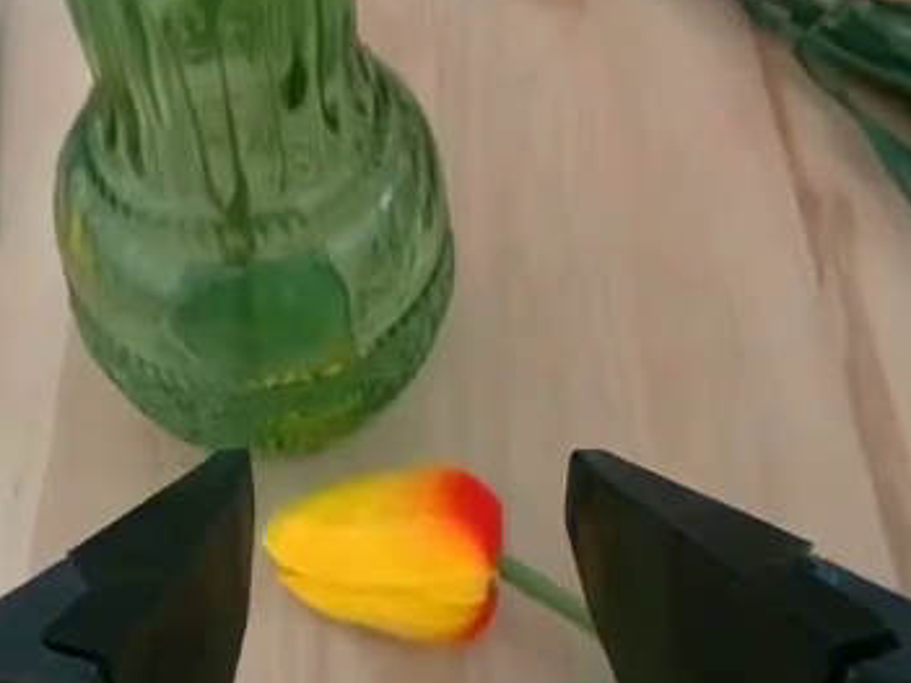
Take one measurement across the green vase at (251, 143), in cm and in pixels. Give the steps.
Physical span ≈ 6.3 cm
Endpoints: (56, 181), (421, 111)
Apparent span = √((421 - 56)² + (181 - 111)²) = 372 px
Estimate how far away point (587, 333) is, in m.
0.21
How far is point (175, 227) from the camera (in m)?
0.13
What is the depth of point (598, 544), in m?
0.10
